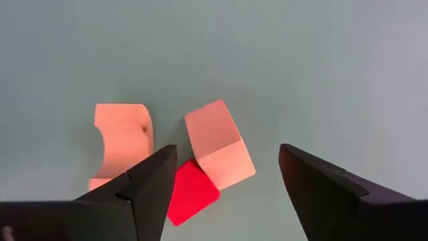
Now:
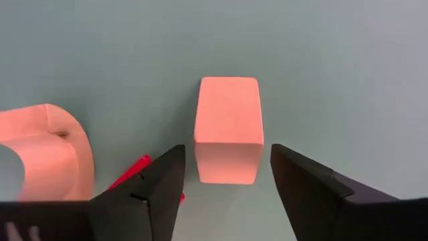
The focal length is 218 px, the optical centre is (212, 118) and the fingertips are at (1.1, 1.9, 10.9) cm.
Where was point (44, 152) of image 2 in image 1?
[126, 141]
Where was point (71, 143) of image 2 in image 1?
[147, 137]
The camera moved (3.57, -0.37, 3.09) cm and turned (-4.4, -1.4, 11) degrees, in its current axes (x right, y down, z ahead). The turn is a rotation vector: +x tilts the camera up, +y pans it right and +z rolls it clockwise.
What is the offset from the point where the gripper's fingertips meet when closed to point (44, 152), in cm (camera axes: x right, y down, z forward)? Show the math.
Match in image 1: (126, 141)
Lens distortion: small
Without the rotation = (126, 141) rotated by (4.4, 1.4, -11) degrees = (137, 139)
Parallax in x = 137 - 44 = 93 px
Pixels from centre = 137 - 212 = -75 px
Depth = (focal length * move right - pixels from centre * move ahead) / parallax = (218 * 3.57 - (-75) * 3.09) / 93 = (778.26 - (-231.75)) / 93 = 1010.01 / 93 = 10.9 cm
Right of the camera = (x - centre x) * depth / focal length = (44 - 212) * 10.9 / 218 = -8.4 cm
Down from the camera = (y - centre y) * depth / focal length = (152 - 118) * 10.9 / 218 = 1.7 cm
From the fingertips = (right, down, depth) - fingertips = (-8.4, 1.7, 10.9) - (1.1, 1.9, 10.9) = (-9.5, -0.2, 0.0) cm
Between the fingers? no
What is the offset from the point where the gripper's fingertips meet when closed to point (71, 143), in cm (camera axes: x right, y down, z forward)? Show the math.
Match in image 1: (147, 137)
Lens distortion: small
Without the rotation = (147, 137) rotated by (4.4, 1.4, -11) degrees = (156, 132)
Parallax in x = 156 - 71 = 85 px
Pixels from centre = 156 - 212 = -56 px
Depth = (focal length * move right - pixels from centre * move ahead) / parallax = (218 * 3.57 - (-56) * 3.09) / 85 = (778.26 - (-173.04)) / 85 = 951.3 / 85 = 11.2 cm
Right of the camera = (x - centre x) * depth / focal length = (71 - 212) * 11.2 / 218 = -7.2 cm
Down from the camera = (y - centre y) * depth / focal length = (143 - 118) * 11.2 / 218 = 1.3 cm
From the fingertips = (right, down, depth) - fingertips = (-7.2, 1.3, 11.2) - (1.1, 1.9, 10.9) = (-8.3, -0.6, 0.3) cm
Between the fingers? no
